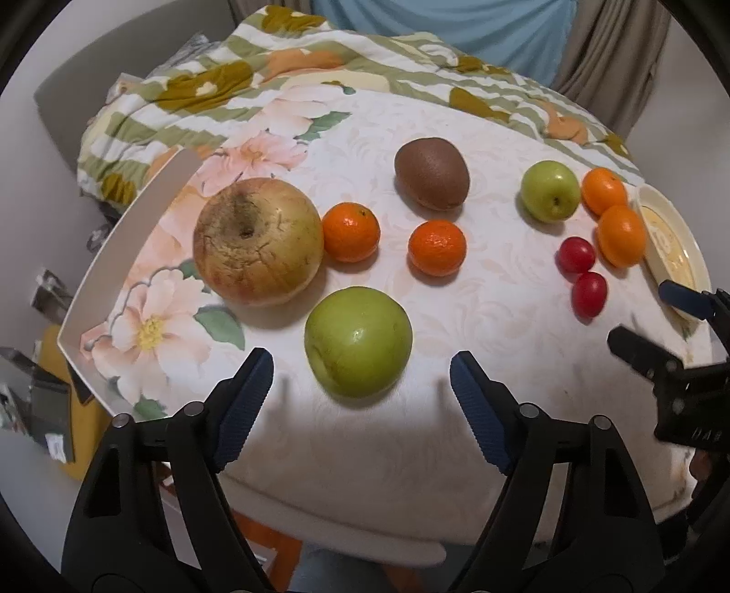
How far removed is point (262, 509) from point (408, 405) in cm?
10.3

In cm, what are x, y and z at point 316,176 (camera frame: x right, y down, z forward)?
(-3.8, -8.4, 21.8)

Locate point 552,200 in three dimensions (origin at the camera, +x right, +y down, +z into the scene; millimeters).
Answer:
(146, -61, 175)

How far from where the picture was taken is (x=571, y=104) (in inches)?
30.58

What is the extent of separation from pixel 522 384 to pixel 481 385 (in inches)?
3.55

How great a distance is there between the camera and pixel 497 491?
0.11 m

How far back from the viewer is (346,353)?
4.29 inches

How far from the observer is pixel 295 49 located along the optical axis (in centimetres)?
63.6

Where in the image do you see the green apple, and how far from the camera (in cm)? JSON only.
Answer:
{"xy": [358, 340], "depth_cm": 11.0}

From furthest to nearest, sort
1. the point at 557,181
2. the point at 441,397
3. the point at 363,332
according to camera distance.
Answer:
the point at 557,181, the point at 441,397, the point at 363,332

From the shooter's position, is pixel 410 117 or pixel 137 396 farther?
pixel 410 117

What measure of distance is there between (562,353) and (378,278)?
0.459ft

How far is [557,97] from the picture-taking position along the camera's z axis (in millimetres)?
779

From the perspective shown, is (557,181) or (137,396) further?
(557,181)

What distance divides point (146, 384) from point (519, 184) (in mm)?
337

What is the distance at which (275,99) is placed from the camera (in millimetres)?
280

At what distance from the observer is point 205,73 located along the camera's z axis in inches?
24.79

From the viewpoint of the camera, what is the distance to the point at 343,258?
0.545 feet
